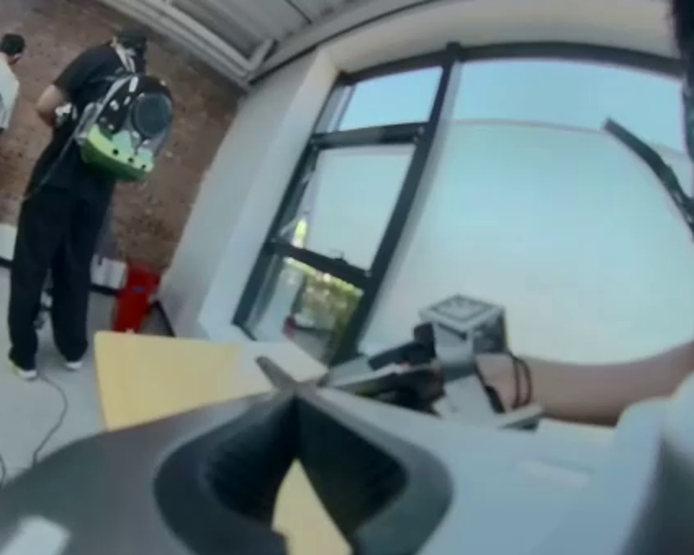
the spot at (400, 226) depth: 1.2 m
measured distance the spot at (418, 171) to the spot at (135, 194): 2.5 m
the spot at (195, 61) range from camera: 1.7 m
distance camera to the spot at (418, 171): 1.2 m
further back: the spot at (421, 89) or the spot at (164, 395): The spot at (421, 89)
